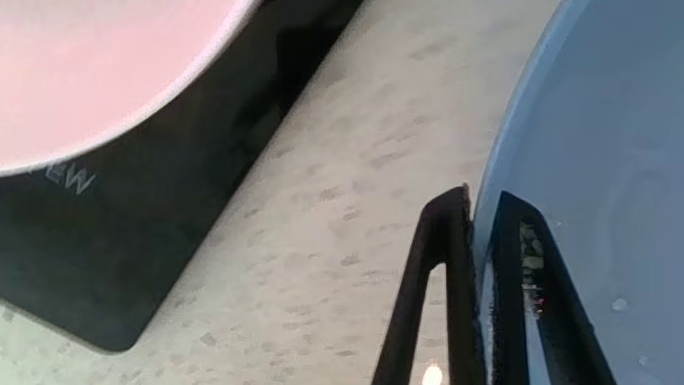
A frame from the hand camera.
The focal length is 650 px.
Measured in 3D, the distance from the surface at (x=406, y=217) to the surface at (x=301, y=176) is 3.0 centimeters.
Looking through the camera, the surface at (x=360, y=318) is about 19.4 centimeters away.
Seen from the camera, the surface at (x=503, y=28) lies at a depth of 14.9 centimeters.
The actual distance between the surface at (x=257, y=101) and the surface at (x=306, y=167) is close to 2.3 centimeters.
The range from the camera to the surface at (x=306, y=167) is 17.4 centimeters.
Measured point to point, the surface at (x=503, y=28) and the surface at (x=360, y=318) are 9.3 centimeters apart.
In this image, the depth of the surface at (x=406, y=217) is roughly 17.9 centimeters.
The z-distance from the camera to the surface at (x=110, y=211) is 17.3 centimeters.
